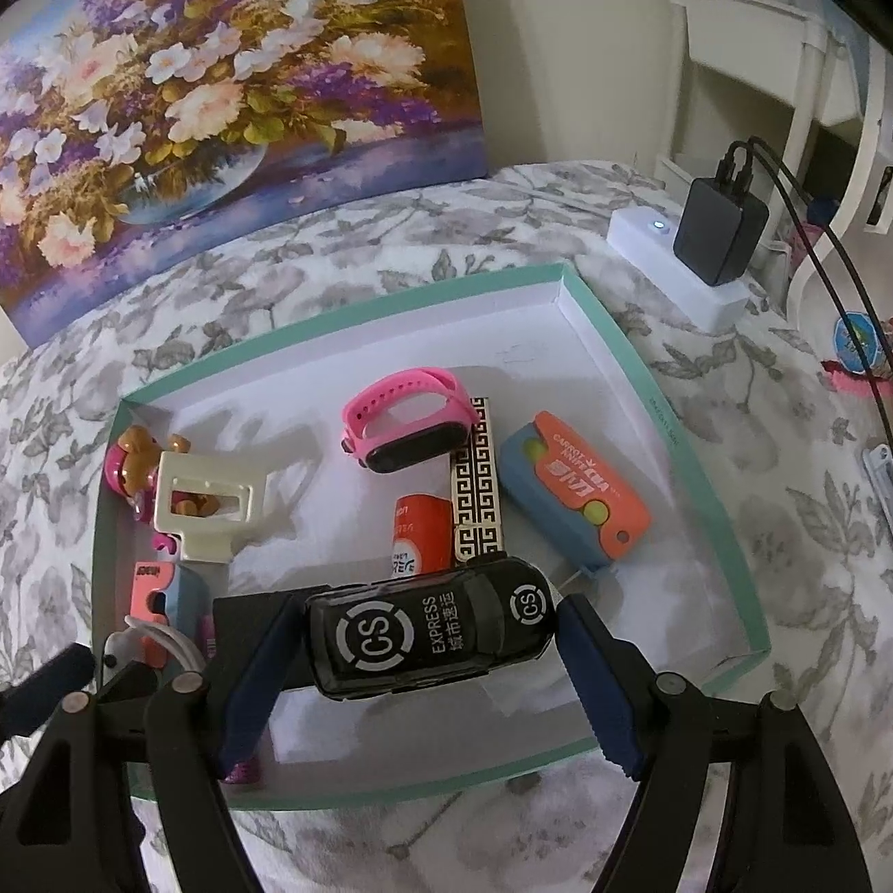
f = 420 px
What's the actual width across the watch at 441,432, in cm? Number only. 6.1
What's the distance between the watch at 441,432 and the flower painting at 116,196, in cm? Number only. 41.5
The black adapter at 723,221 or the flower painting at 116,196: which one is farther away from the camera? flower painting
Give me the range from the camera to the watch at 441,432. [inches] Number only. 6.9
